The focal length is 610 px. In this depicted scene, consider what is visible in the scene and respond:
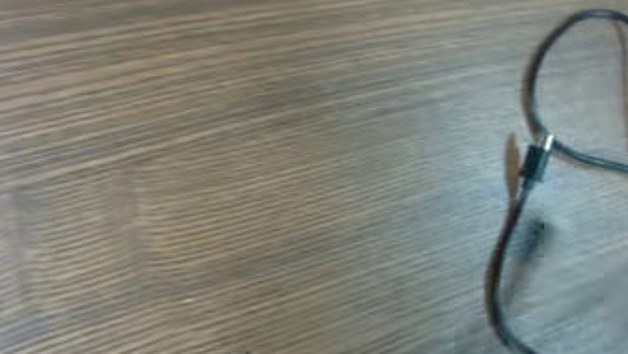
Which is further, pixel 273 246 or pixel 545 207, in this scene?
pixel 545 207

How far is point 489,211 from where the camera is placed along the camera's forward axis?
0.895 ft

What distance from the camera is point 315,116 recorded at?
0.245m

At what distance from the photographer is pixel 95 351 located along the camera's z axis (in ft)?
0.699

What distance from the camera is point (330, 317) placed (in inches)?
9.58

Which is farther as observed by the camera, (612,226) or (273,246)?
(612,226)

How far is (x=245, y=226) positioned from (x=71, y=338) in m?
0.070

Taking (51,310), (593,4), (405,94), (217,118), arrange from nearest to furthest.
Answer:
(51,310) < (217,118) < (405,94) < (593,4)

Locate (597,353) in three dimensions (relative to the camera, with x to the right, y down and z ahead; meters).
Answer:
(0.142, 0.089, 0.292)

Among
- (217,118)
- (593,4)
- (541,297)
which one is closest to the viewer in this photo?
(217,118)

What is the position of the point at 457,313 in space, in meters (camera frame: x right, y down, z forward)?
(0.064, 0.061, 0.264)

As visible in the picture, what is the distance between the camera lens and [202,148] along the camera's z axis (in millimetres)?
229

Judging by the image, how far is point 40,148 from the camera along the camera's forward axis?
21.0cm

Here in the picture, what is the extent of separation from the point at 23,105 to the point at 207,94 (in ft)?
0.201

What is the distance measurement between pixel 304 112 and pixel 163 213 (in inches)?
2.64

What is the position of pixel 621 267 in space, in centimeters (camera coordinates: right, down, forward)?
(16.0, 4.7, 30.0)

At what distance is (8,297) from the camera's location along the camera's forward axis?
0.204m

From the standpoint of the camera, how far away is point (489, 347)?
269 mm

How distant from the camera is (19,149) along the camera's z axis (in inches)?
8.20

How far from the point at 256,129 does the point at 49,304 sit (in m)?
0.094

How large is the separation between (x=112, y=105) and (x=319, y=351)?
121 millimetres

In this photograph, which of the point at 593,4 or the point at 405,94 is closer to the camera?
the point at 405,94

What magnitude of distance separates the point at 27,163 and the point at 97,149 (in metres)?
0.022
